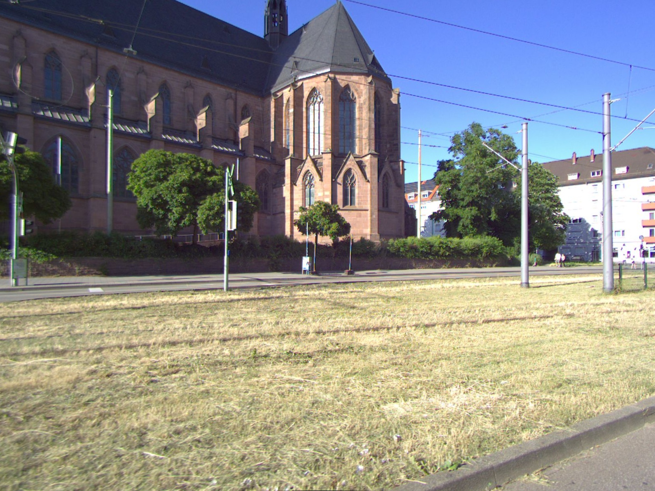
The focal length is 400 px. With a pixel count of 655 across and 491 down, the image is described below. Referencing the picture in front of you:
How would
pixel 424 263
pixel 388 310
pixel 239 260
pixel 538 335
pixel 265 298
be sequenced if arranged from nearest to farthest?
pixel 538 335, pixel 388 310, pixel 265 298, pixel 239 260, pixel 424 263

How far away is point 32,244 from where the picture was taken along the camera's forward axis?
78.2 feet

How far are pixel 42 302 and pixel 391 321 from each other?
1009 cm

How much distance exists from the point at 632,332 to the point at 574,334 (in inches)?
43.3

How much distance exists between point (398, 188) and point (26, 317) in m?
40.5

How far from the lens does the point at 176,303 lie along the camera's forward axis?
11.2 m

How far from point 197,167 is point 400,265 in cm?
1851

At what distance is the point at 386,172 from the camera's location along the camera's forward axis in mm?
45329

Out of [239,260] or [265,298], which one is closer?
[265,298]

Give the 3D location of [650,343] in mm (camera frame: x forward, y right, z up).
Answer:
(5931, 4737, -1379)

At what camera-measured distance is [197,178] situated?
2629 cm

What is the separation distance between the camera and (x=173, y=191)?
25.3 meters

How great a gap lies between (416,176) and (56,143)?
32456 millimetres

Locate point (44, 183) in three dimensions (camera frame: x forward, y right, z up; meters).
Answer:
(23.01, -16.18, 3.44)

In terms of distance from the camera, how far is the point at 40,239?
2402 cm

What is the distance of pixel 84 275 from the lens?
2222 centimetres

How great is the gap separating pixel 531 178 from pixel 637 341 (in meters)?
69.6

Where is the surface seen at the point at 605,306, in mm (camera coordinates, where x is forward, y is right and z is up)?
(10389, 7143, -1499)

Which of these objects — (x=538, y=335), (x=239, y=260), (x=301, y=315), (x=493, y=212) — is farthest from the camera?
(x=493, y=212)

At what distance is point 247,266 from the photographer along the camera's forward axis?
3022 cm

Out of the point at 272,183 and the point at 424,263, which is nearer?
the point at 424,263

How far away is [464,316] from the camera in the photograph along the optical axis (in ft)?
28.8

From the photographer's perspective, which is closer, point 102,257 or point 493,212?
point 102,257
